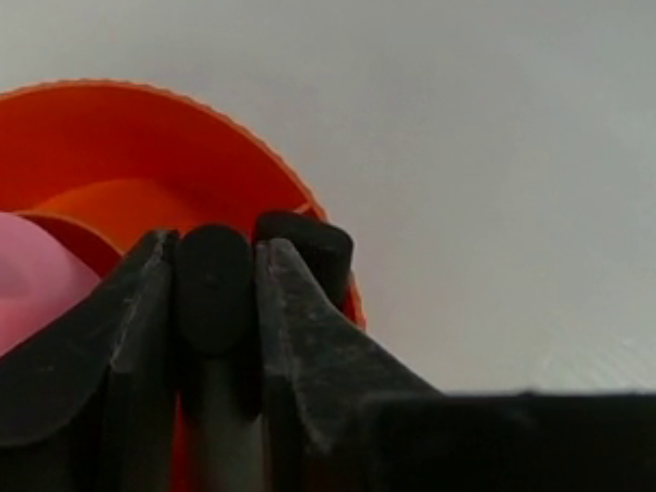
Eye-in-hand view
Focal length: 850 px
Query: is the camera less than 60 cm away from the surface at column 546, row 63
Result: Yes.
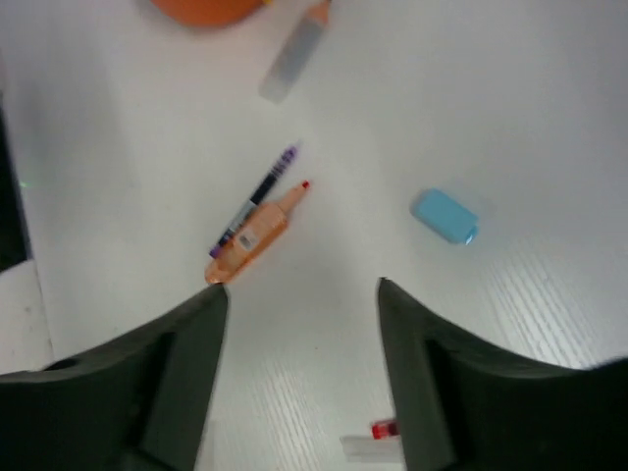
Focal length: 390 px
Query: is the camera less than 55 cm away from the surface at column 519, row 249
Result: Yes.
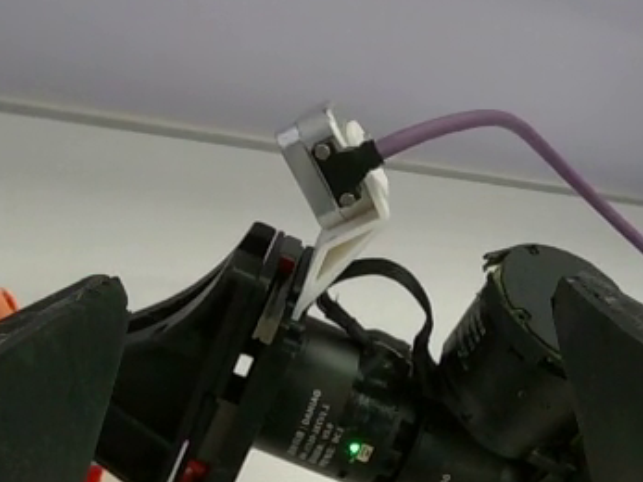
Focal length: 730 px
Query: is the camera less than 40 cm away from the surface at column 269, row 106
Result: No.
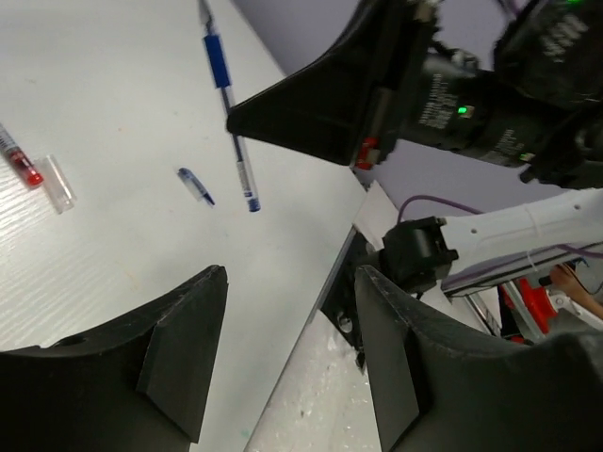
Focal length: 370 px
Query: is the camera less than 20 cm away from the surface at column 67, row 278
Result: No.
